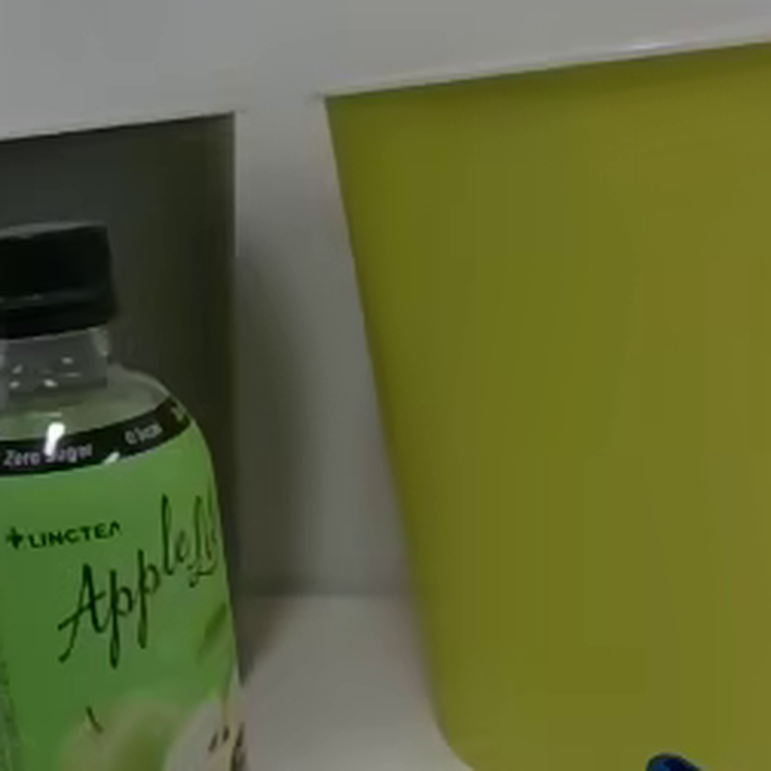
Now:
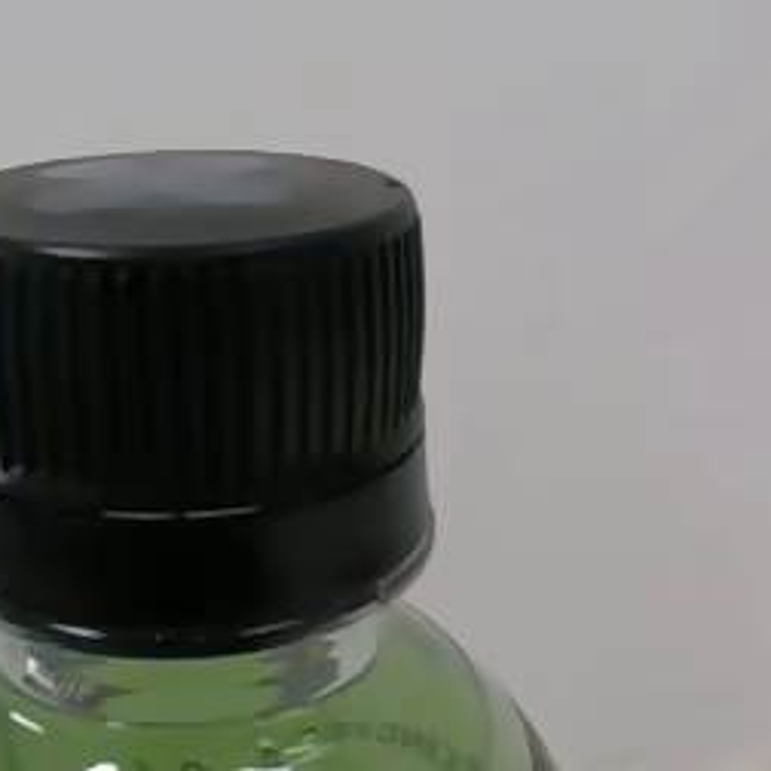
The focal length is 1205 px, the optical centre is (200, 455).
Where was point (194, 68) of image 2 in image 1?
out of view
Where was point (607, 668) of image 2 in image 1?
out of view
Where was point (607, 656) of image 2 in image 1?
out of view
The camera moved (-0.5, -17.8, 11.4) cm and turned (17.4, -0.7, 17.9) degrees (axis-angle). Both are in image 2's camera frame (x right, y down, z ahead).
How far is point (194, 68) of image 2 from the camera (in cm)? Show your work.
Match in image 1: out of view, so can't triangulate
Depth ≈ 38.3 cm
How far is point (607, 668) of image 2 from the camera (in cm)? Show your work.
Match in image 1: out of view, so can't triangulate
Depth ≈ 36.6 cm
